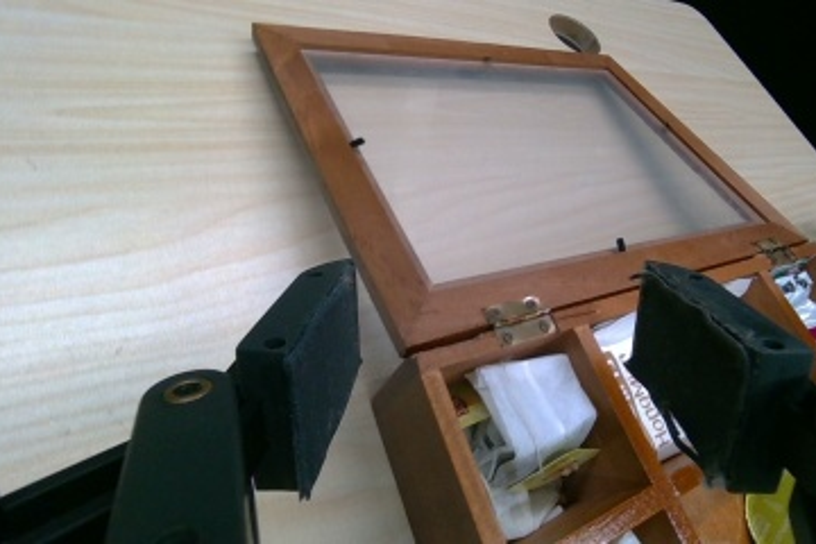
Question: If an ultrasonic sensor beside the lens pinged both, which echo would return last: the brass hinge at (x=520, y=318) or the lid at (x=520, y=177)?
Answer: the lid

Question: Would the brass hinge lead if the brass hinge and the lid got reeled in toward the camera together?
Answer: yes

